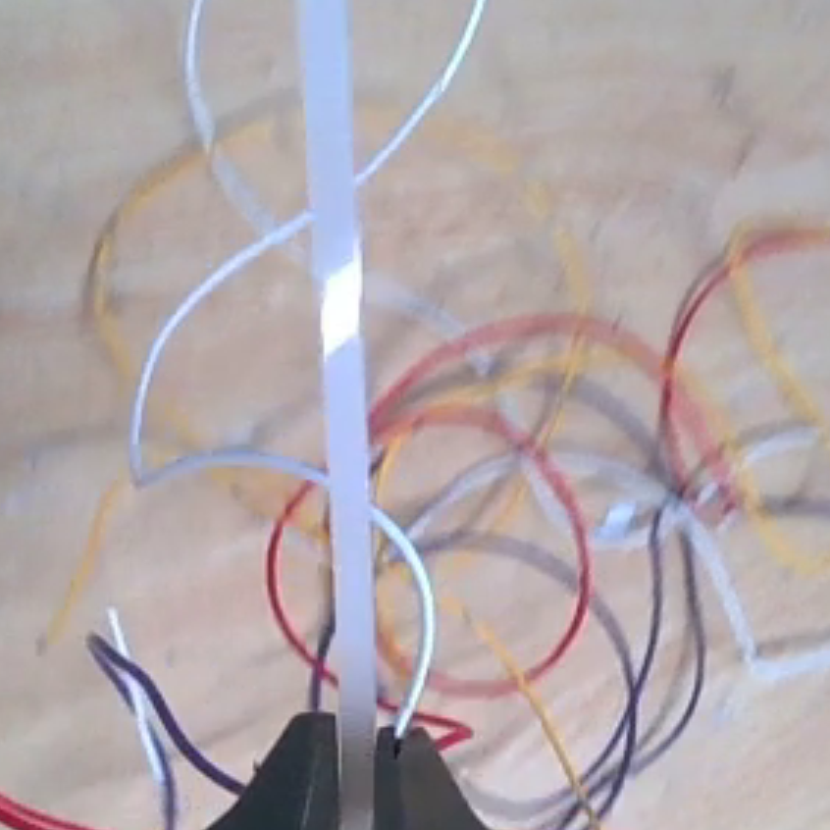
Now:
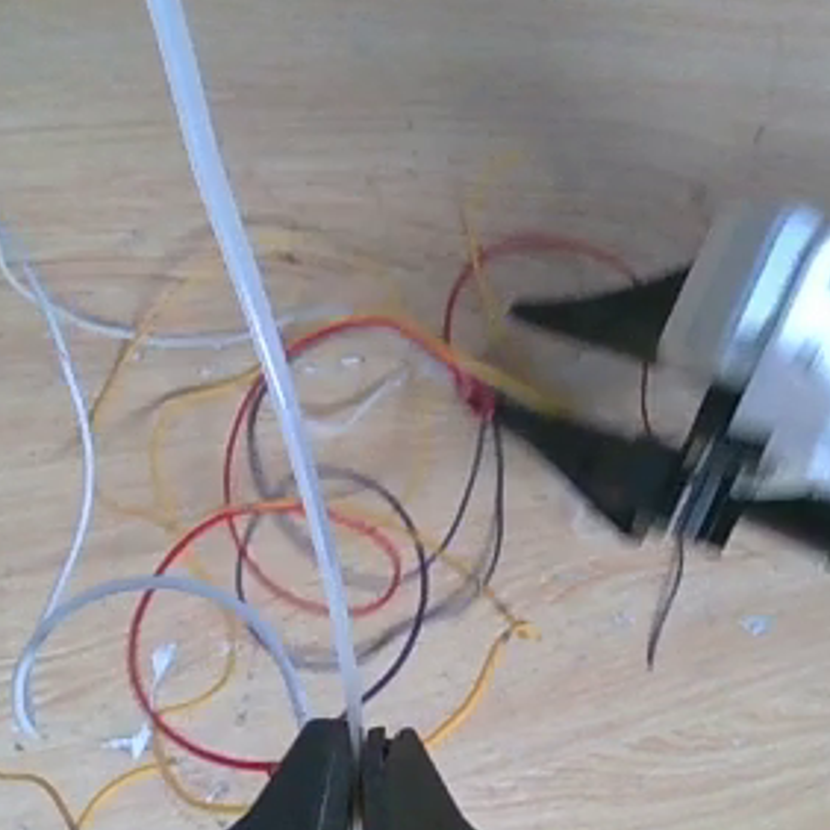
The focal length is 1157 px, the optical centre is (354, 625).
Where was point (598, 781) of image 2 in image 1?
out of view
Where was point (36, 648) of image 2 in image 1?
out of view
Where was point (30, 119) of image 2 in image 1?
out of view
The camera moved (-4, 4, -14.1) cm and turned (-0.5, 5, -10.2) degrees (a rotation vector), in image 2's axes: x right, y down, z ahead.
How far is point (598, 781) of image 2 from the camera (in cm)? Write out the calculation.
Same point in image 1: out of view, so can't triangulate
Estimated depth ≈ 47.3 cm
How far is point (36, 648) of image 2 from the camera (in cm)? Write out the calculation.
Same point in image 1: out of view, so can't triangulate
Estimated depth ≈ 36.9 cm
